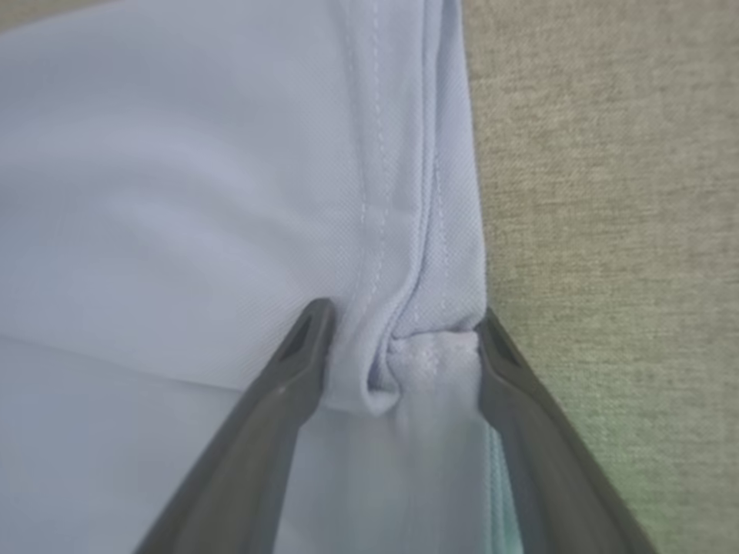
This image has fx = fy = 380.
### When you look at this picture and think about how far things are from the camera, which would you say is nearer, pixel column 527, row 41 or the shirt located at column 123, row 192?
pixel column 527, row 41

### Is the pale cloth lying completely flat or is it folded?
Folded

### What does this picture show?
Two dark gripper fingers are at the edge of a pale, bluish-white piece of stitched fabric lying on a beige woven surface.

### Checking: how far is pixel column 520, row 93 from my camera right now, in millimetres? Number only.
93

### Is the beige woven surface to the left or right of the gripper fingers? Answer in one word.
Right

### Can you estimate how far pixel column 356, row 203 is from the shirt located at column 123, row 192, in millimetres? Number only.
74

